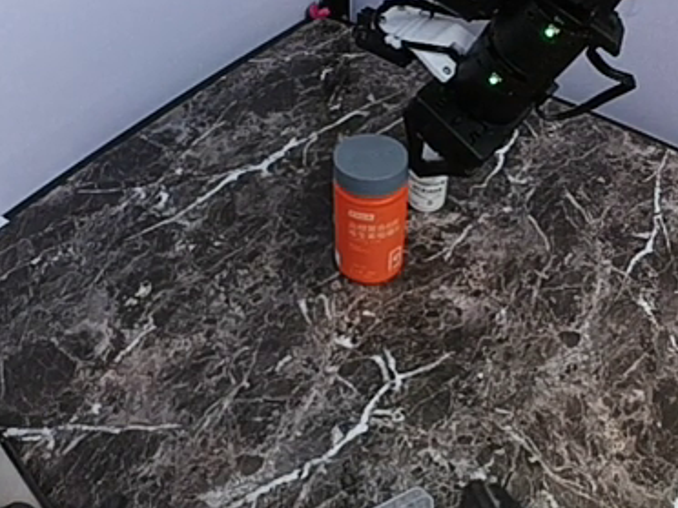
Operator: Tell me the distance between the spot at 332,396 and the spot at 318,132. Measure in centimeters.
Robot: 29.6 cm.
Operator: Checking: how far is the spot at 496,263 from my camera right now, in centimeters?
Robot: 50.0 cm.
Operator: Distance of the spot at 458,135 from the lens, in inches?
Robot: 15.9 in.
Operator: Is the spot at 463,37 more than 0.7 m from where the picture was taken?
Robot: No.
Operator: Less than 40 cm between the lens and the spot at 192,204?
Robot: No.
